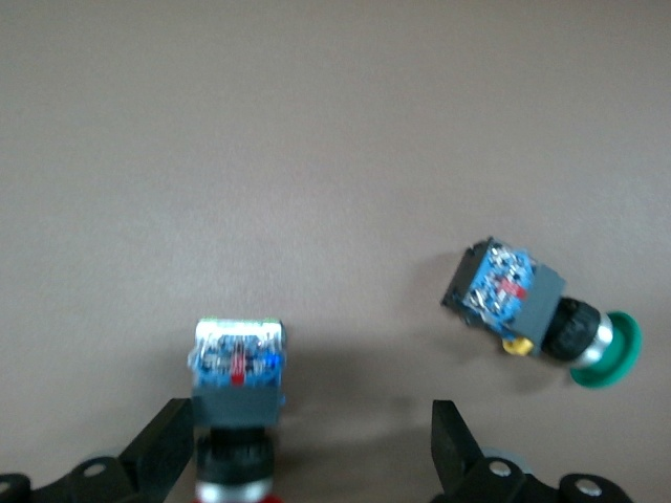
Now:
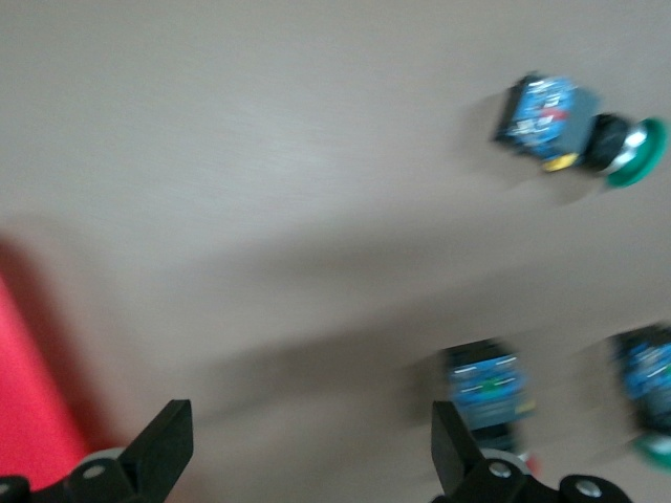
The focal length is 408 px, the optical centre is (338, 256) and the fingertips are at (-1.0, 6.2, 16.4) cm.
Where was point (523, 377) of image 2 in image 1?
out of view
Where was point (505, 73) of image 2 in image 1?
[463, 233]
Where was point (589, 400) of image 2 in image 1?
out of view
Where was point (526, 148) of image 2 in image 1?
[481, 321]
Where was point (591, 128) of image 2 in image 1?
[554, 312]
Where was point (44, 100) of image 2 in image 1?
out of view
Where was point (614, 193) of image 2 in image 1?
[583, 393]
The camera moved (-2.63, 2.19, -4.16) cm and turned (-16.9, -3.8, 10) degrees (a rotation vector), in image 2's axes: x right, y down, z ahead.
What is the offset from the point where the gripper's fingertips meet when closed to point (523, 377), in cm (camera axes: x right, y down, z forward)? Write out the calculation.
In image 1: out of view, so can't triangulate
Depth by eye ≈ 24.8 cm
Right of the camera ≈ 11.4 cm
Down from the camera ≈ 7.5 cm
From the fingertips = (right, down, depth) - fingertips = (11.4, 7.5, 24.8) - (-1.0, 6.2, 16.4) = (12.4, 1.3, 8.4) cm
If I closed now, would that point be between the fingertips? no
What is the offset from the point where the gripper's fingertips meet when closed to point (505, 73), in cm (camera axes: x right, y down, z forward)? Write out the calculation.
In image 1: (463, 233)
Lens distortion: small, but the point shifts too little to triangulate reliably
Depth by eye ≈ 22.7 cm
Right of the camera ≈ 9.4 cm
Down from the camera ≈ -10.3 cm
From the fingertips = (right, down, depth) - fingertips = (9.4, -10.3, 22.7) - (-1.0, 6.2, 16.4) = (10.4, -16.5, 6.3) cm
If I closed now, would that point be between the fingertips? no
